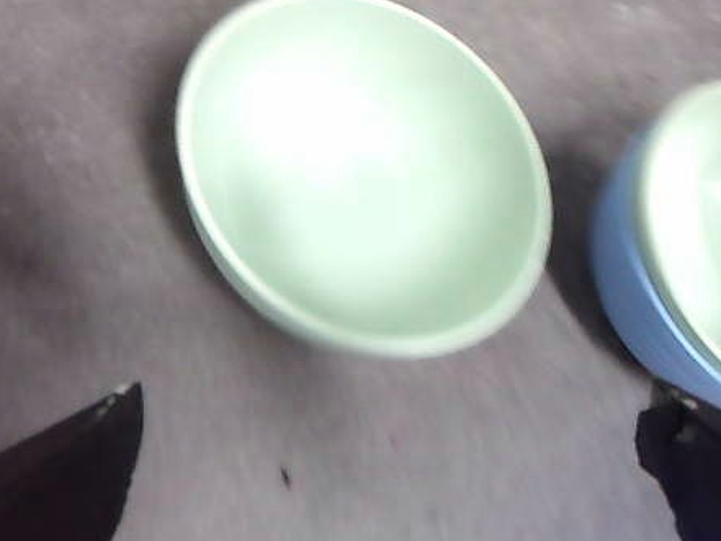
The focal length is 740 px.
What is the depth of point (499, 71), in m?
0.380
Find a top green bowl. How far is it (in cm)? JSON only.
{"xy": [363, 165], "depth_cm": 31.2}
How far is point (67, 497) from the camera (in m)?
0.086
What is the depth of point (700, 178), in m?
0.372
